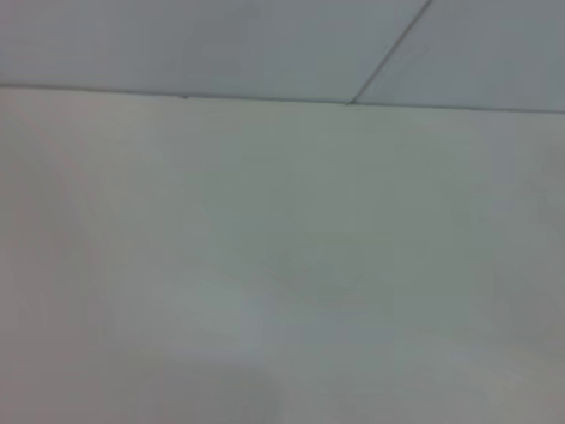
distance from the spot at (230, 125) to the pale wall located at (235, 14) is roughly 6.5 cm
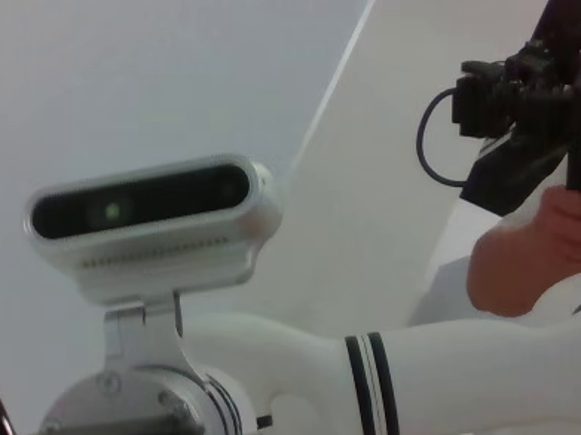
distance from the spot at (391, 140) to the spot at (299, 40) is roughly 118.6 cm
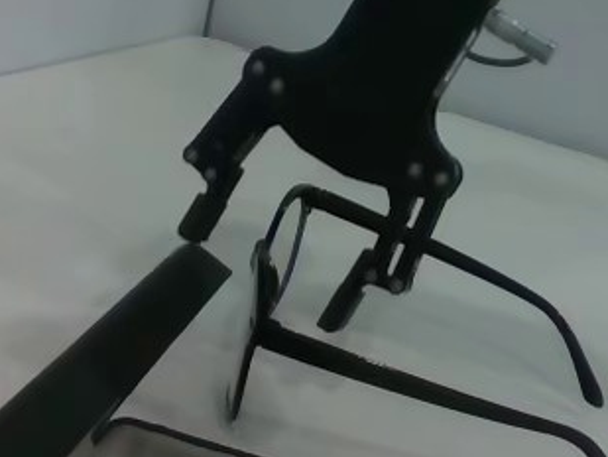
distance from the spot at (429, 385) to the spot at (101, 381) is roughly 13.7 cm
